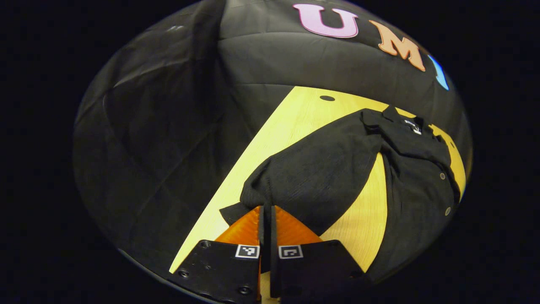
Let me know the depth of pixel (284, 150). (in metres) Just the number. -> 0.201
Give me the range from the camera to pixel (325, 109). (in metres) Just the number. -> 0.332
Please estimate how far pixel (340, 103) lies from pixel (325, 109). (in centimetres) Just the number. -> 10.0
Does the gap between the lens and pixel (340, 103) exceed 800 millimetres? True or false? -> False.
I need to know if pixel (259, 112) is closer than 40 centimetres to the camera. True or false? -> False.
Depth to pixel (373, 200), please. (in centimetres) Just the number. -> 13.1
